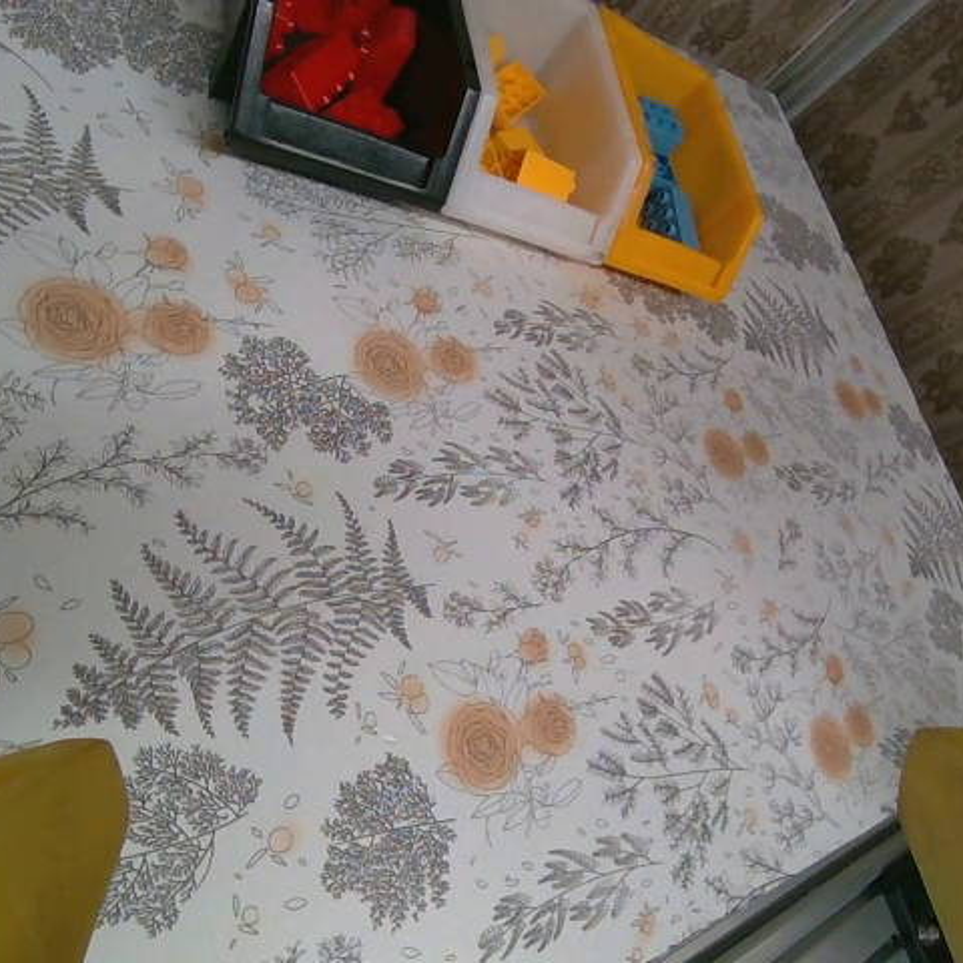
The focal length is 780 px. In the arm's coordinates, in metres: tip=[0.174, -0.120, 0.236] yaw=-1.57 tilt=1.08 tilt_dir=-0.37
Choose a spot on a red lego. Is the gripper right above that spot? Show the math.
Red lego: pixel (317, 71)
Going straight down, the gripper lands at: (125, 863)
Offset right in the picture ≈ 0.007 m
Offset up in the picture ≈ 0.379 m
Picture right, in the arm's axes = (cos(yaw), sin(yaw)) = (cos(-1.57), sin(-1.57)) = (0.001, -1.000)
Picture up, in the arm's axes = (-sin(yaw), cos(yaw)) = (1.000, 0.001)
Move = offset right × picture right + offset up × picture up = 0.007 × (0.001, -1.000) + 0.379 × (1.000, 0.001) = (0.379, -0.007) m
New position = tip + move = (0.174, -0.120) + (0.379, -0.007) = (0.553, -0.127) m
Length of the move = √(0.379² + (-0.007)²) = 0.379 m
Lined up (within 0.02 m)? 0.379 ≥ 0.02, so no
